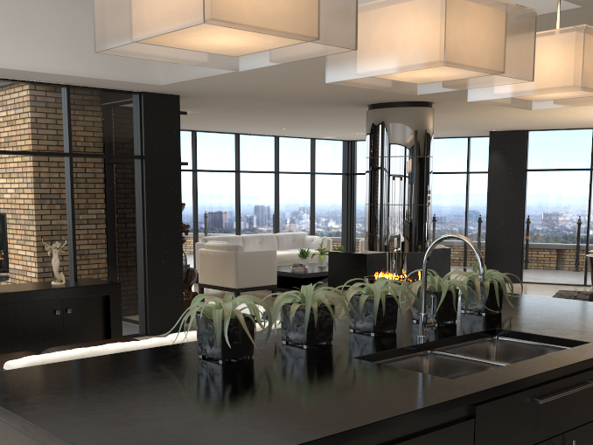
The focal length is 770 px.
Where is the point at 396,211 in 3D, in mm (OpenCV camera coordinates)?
(1248, -134, 9716)

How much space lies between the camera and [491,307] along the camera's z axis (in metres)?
3.65

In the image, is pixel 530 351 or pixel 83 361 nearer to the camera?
pixel 83 361

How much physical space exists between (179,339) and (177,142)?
4811 millimetres

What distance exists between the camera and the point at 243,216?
14879 millimetres

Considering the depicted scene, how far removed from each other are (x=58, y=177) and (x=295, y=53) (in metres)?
6.15

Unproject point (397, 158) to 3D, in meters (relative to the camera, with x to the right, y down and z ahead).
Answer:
(1.25, -0.78, 9.69)

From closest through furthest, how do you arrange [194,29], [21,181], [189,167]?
[194,29] < [21,181] < [189,167]

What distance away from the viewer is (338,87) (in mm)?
8393

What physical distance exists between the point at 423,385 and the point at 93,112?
6.81 metres

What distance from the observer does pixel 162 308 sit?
887cm

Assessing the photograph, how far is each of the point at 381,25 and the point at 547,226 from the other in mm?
11966

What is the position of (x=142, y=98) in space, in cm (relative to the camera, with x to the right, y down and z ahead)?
(-170, -136, 867)

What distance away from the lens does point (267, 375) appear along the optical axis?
2385 mm

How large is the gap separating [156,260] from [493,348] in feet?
19.9

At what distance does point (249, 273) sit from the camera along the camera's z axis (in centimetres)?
1180

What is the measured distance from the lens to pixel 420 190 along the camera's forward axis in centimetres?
967

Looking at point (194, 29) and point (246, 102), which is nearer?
point (194, 29)

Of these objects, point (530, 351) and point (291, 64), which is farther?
point (291, 64)

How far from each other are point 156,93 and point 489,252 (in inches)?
306

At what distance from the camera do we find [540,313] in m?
3.66

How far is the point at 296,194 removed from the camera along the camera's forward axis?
15.8 m

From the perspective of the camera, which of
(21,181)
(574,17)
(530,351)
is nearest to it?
(530,351)
